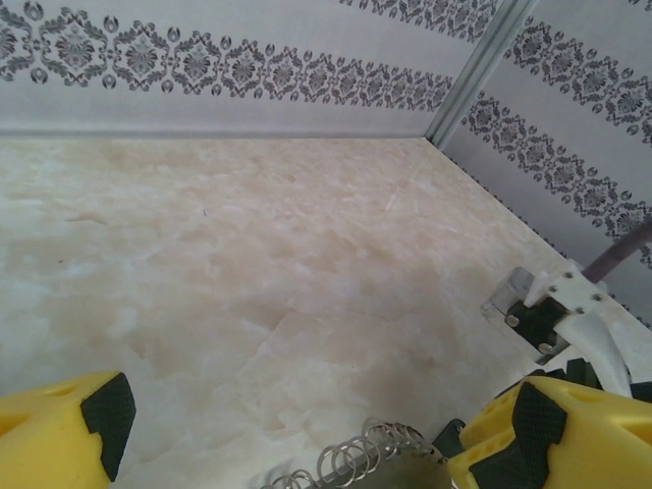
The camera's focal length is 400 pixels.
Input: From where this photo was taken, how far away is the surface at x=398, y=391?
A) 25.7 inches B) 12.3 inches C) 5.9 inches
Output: B) 12.3 inches
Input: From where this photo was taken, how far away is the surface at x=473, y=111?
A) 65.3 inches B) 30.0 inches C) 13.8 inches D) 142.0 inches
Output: B) 30.0 inches
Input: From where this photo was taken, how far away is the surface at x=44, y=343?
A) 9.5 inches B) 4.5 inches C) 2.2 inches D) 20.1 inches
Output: A) 9.5 inches
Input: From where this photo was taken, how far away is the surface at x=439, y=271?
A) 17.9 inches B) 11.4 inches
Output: A) 17.9 inches
